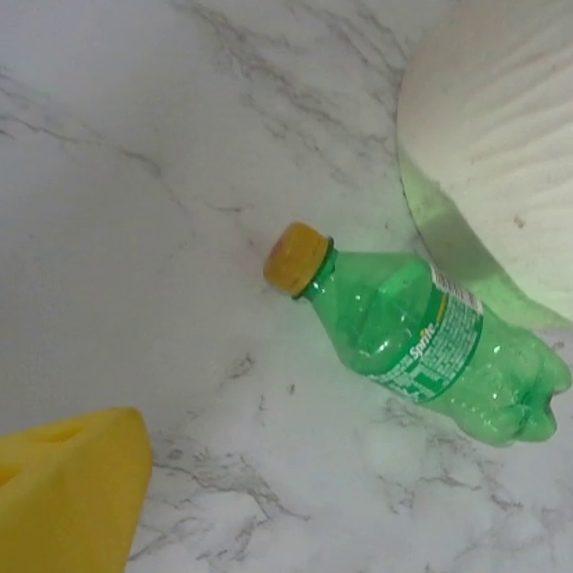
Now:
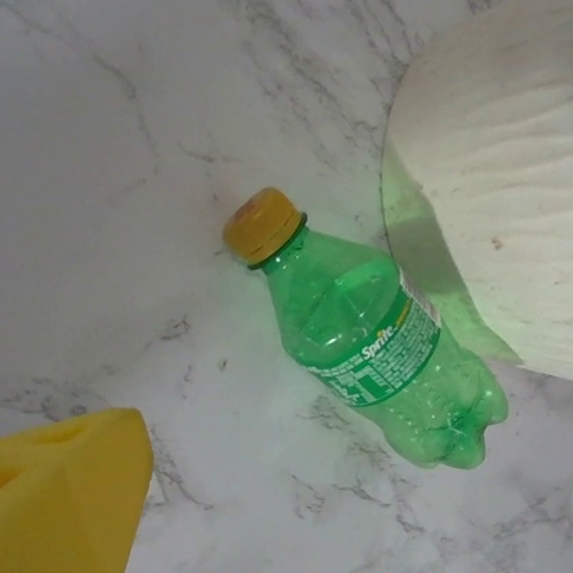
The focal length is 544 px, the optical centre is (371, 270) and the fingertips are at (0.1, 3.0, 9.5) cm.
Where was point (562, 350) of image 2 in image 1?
out of view
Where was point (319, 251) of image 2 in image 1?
[352, 269]
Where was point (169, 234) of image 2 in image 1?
[217, 285]
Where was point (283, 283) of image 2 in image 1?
[326, 304]
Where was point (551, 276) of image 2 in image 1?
out of view
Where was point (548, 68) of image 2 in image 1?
[529, 44]
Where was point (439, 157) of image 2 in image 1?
[448, 152]
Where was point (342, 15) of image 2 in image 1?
[330, 43]
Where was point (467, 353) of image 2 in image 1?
[517, 331]
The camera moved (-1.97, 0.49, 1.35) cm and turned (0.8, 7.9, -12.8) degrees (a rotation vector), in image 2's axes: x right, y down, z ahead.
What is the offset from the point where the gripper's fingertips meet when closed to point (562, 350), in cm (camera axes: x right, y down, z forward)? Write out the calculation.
Match in image 1: out of view, so can't triangulate
Depth by eye ≈ 25.5 cm
Right of the camera = (x − centre x) × depth ÷ focal length = (562 − 371) × 25.5 ÷ 544 = 9.0 cm
Down from the camera = (y − centre y) × depth ÷ focal length = (350 − 270) × 25.5 ÷ 544 = 3.8 cm
From the fingertips = (right, down, depth) − fingertips = (9.0, 3.8, 25.5) − (0.1, 3.0, 9.5) = (8.9, 0.8, 16.0) cm
Between the fingers? no
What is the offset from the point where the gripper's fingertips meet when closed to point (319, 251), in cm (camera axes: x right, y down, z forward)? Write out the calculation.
Match in image 1: (352, 269)
Lens distortion: small
Corrected for the turn = (352, 269) rotated by (-0.8, -7.9, 12.8) degrees = (277, 264)
Parallax in x = 277 − 319 = -42 px
Pixels from centre = 277 − 371 = -94 px
Depth = (focal length × move right − pixels from centre × move ahead) ÷ parallax = (544 × (-1.97) − (-94) × 1.35) ÷ (-42) = (-1071.68 − (-126.9)) ÷ (-42) = -944.78 ÷ (-42) = 22.5 cm
Right of the camera = (x − centre x) × depth ÷ focal length = (319 − 371) × 22.5 ÷ 544 = -2.2 cm
Down from the camera = (y − centre y) × depth ÷ focal length = (251 − 270) × 22.5 ÷ 544 = -0.8 cm
From the fingertips = (right, down, depth) − fingertips = (-2.2, -0.8, 22.5) − (0.1, 3.0, 9.5) = (-2.3, -3.8, 13.0) cm
Between the fingers? no
